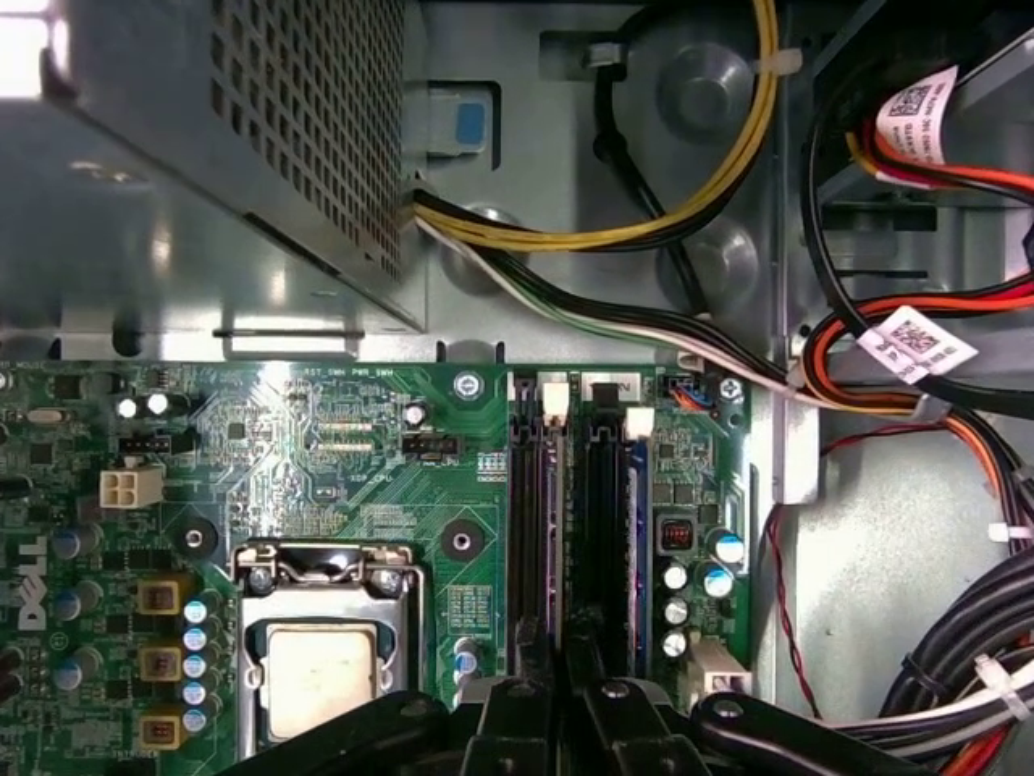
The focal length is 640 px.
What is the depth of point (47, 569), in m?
0.18
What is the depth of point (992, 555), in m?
0.20
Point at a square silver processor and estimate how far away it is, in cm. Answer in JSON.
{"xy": [320, 663], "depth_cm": 17.2}
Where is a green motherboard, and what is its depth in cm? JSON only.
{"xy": [146, 469], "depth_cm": 17.1}
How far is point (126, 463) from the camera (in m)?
0.17
